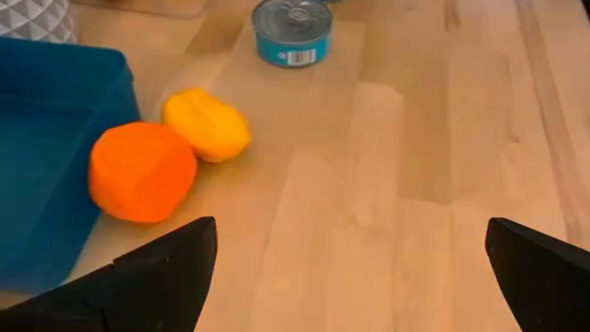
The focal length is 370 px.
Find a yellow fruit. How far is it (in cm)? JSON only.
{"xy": [208, 125], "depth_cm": 30.5}
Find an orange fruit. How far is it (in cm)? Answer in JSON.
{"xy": [144, 171], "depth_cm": 26.1}
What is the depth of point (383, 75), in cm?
40.6
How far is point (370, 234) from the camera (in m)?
0.297
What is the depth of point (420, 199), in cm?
32.1
